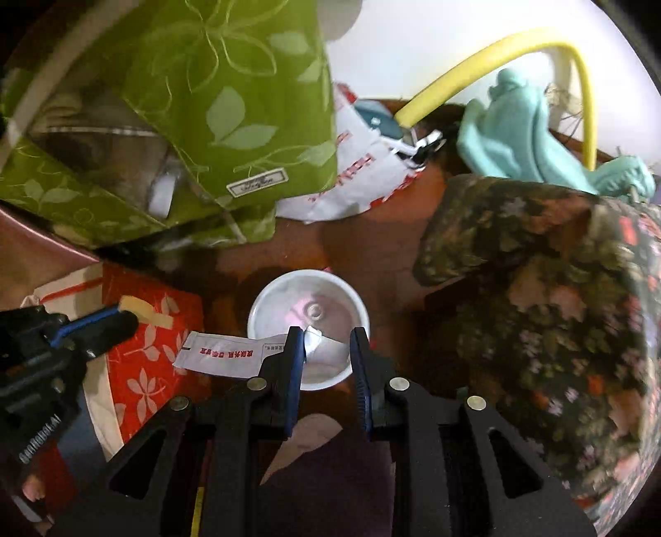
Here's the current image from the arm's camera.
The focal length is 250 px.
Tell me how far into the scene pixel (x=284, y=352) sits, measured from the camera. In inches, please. roughly 3.8 inches
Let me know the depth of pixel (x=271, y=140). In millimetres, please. roughly 185 millimetres
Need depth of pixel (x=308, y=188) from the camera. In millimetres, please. roughly 260 millimetres
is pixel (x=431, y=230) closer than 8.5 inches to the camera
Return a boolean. false
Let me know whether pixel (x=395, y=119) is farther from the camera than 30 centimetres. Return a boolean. true
